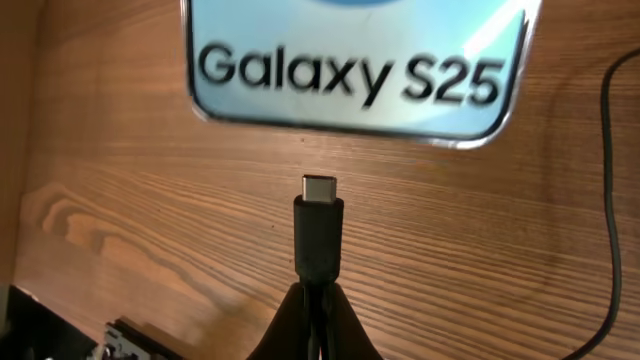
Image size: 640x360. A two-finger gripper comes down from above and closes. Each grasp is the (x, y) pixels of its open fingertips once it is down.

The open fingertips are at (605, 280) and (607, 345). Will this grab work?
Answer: Yes

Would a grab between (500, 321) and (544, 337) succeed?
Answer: No

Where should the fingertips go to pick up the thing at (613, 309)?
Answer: [[579, 306], [634, 325]]

